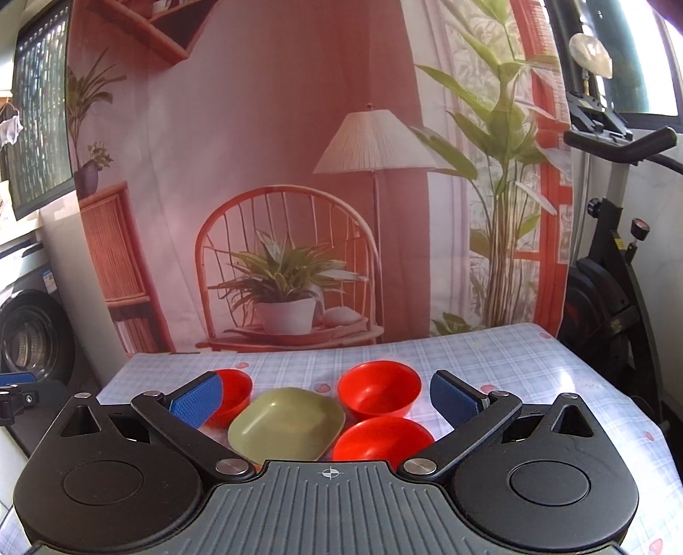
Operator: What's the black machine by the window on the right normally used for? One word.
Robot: Exercise
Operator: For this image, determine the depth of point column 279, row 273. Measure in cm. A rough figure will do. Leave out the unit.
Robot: 69
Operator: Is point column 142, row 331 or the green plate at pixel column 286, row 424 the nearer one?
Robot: green plate at pixel column 286, row 424
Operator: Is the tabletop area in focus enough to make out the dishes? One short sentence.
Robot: Yes, the dishes on the table are reasonably sharp and easy to make out.
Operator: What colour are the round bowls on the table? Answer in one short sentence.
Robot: The round bowls are red.
